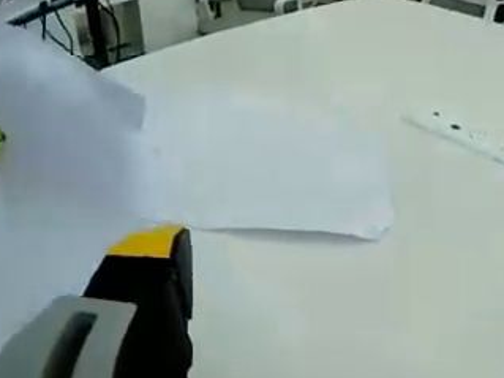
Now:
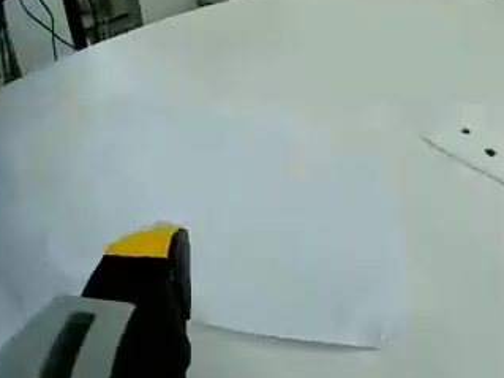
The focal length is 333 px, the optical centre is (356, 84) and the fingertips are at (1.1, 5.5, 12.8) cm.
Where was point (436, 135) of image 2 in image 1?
[421, 118]
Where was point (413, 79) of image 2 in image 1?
[401, 82]
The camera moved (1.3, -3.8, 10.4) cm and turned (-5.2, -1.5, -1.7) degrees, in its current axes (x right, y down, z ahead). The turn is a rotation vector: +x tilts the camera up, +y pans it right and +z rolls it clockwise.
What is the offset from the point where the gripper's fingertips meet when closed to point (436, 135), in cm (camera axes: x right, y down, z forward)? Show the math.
Match in image 1: (421, 118)
Lens distortion: small
With the camera's turn undone = (421, 118) rotated by (5.2, 1.5, 1.7) degrees = (429, 90)
Shift in y = 90 − 135 = -45 px
Pixels from centre = 90 − 84 = 6 px
Depth = (focal length × move down − pixels from centre × move ahead) ÷ shift = (333 × (-3.8) − 6 × 10.4) ÷ (-45) = (-1265.4 − 62.4) ÷ (-45) = -1327.8 ÷ (-45) = 29.5 cm
Right of the camera ≈ 7.4 cm
Down from the camera ≈ 4.6 cm
Offset = (right, down, depth) − fingertips = (7.4, 4.6, 29.5) − (1.1, 5.5, 12.8) = (6.3, -0.9, 16.7) cm
Between the fingers? no
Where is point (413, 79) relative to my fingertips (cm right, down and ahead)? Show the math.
Match in image 1: (401, 82)
Lens distortion: small
With the camera's turn undone = (401, 82) rotated by (5.2, 1.5, 1.7) degrees = (411, 53)
Shift in y = 53 − 79 = -26 px
Pixels from centre = 53 − 84 = -31 px
Depth = (focal length × move down − pixels from centre × move ahead) ÷ shift = (333 × (-3.8) − (-31) × 10.4) ÷ (-26) = (-1265.4 − (-322.4)) ÷ (-26) = -943 ÷ (-26) = 36.3 cm
Right of the camera = (x − centre x) × depth ÷ focal length = (413 − 356) × 36.3 ÷ 333 = 6.2 cm
Down from the camera = (y − centre y) × depth ÷ focal length = (79 − 84) × 36.3 ÷ 333 = -0.5 cm
Offset = (right, down, depth) − fingertips = (6.2, -0.5, 36.3) − (1.1, 5.5, 12.8) = (5.1, -6.0, 23.5) cm
Between the fingers? no
